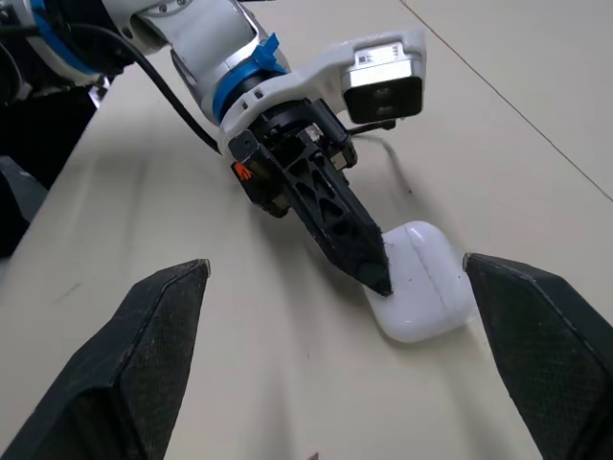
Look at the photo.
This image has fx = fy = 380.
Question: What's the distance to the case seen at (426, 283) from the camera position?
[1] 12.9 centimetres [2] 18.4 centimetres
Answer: 2

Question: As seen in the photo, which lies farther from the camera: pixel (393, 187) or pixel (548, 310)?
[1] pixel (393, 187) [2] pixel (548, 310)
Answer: 1

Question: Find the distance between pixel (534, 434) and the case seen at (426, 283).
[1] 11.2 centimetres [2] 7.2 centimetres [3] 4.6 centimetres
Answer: 1

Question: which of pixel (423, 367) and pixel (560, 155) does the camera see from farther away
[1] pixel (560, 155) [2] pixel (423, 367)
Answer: 1

